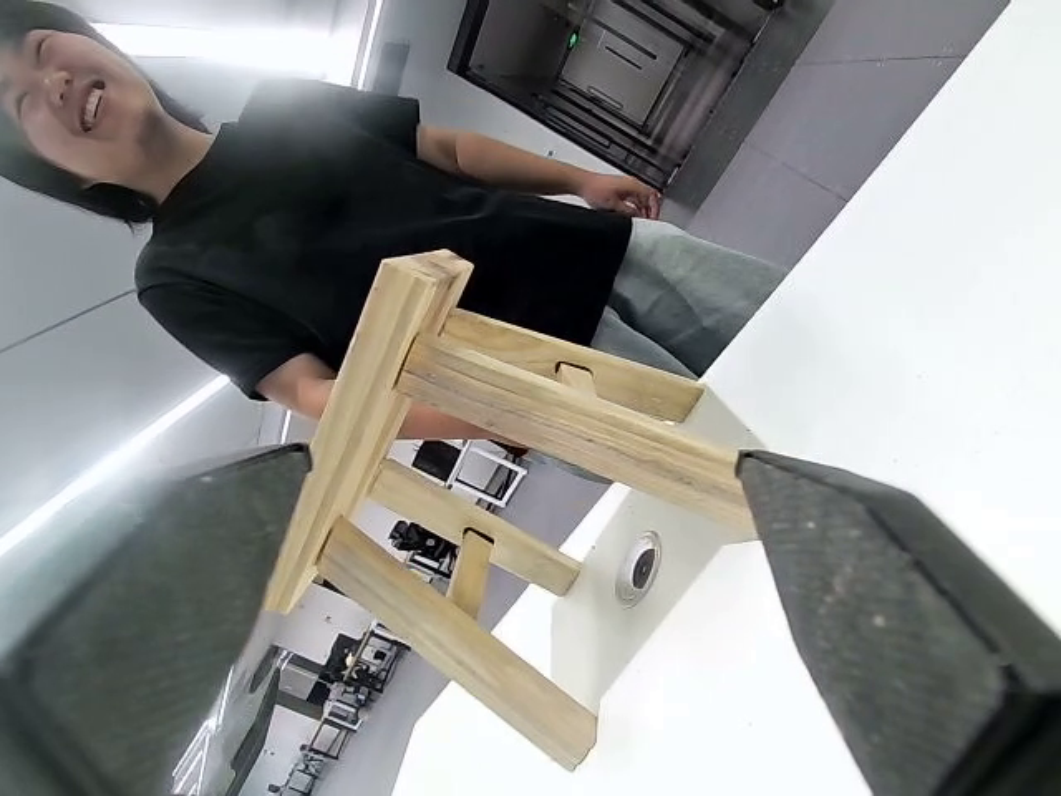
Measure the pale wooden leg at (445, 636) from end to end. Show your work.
Real size ≈ 21.0 cm
Endpoints: (328, 544), (589, 750)
Size in the image = √((589 − 328)² + (750 − 544)²) = 333 px
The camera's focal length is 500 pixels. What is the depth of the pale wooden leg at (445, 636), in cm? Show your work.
Distance = focal length × real size / size in the image = 500 × 21.0 / 333 = 31.5 cm
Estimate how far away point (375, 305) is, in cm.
23.9
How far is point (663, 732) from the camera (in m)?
0.261
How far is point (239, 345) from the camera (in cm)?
69.5
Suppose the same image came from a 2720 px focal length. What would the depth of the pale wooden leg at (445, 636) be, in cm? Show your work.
Distance = focal length × real size / size in the image = 2720 × 21.0 / 333 = 171.5 cm
